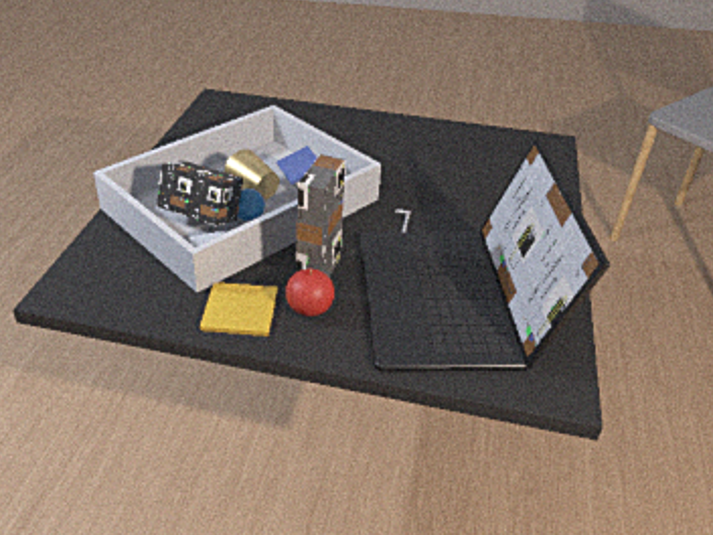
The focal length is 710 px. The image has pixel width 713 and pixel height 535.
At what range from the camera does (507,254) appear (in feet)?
3.627

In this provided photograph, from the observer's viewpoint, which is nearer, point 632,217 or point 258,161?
point 258,161

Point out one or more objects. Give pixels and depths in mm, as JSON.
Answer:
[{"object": "box", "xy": [321, 213], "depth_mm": 1000}, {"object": "cup", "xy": [254, 173], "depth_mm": 1225}, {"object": "laptop", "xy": [483, 280], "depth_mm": 1116}]

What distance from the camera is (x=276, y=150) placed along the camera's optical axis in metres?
1.413

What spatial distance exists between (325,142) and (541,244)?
48.8cm

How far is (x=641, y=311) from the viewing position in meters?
2.177

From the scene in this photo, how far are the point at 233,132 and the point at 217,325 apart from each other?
1.613 ft

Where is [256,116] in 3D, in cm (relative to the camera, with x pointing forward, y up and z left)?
(137.7, 29.8, 19.8)

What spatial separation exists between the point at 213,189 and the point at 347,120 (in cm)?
50.4

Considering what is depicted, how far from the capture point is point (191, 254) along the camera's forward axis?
102.9cm

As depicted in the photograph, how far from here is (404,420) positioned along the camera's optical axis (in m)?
1.793

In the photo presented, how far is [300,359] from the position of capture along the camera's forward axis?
97.8 centimetres

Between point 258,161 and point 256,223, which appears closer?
point 256,223

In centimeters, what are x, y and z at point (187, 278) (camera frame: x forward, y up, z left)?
(107.7, -1.7, 26.2)

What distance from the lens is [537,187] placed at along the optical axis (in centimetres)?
106.8

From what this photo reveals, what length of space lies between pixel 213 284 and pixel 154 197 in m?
0.281

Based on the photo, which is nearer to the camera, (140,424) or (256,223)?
(256,223)

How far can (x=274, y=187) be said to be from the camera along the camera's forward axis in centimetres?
125.5
